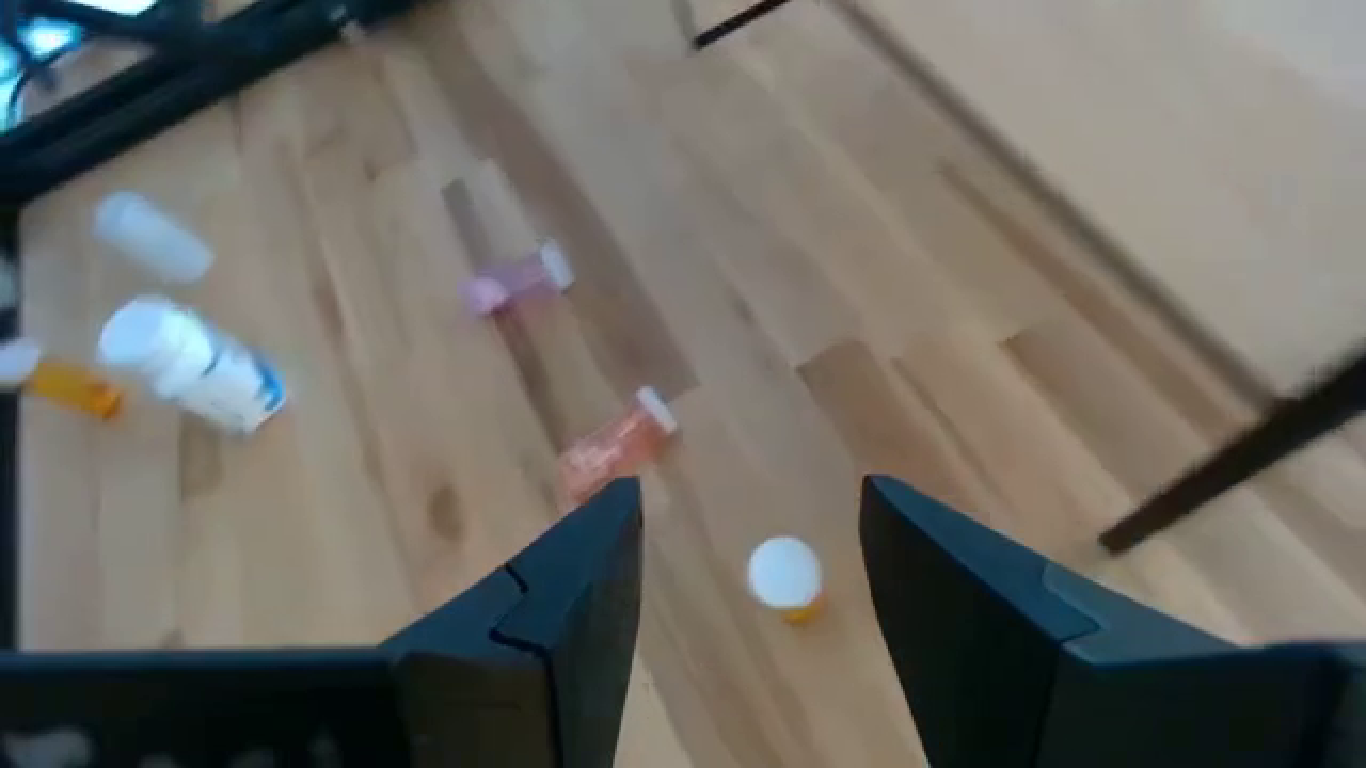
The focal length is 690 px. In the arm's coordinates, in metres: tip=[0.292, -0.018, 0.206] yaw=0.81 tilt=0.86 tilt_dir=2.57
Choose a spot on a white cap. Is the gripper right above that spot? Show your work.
White cap: pixel (784, 574)
Where the gripper would land: (834, 655)
Error right in the picture ≈ -0.014 m
Error up in the picture ≈ 0.022 m
Picture right, in the arm's axes = (cos(yaw), sin(yaw)) = (cos(0.81), sin(0.81)) = (0.689, 0.724)
Picture up, in the arm's axes = (-sin(yaw), cos(yaw)) = (-0.724, 0.689)
Move = error right × picture right + error up × picture up = -0.014 × (0.689, 0.724) + 0.022 × (-0.724, 0.689) = (-0.026, 0.005) m
Target = tip + move = (0.292, -0.018) + (-0.026, 0.005) = (0.266, -0.013) m
Length of the move = √((-0.026)² + 0.005²) = 0.026 m
Lined up (within 0.02 m)? 0.026 ≥ 0.02, so no
